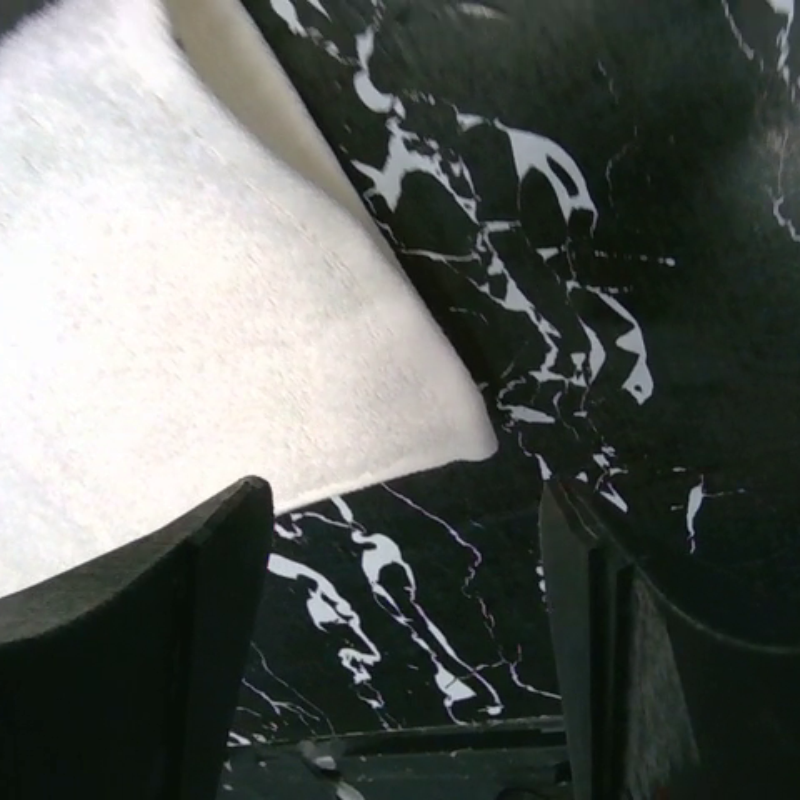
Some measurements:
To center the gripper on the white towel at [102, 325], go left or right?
left

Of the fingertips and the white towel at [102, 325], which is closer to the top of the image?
the white towel at [102, 325]

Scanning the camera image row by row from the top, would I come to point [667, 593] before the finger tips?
no

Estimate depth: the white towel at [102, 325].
0.223 metres

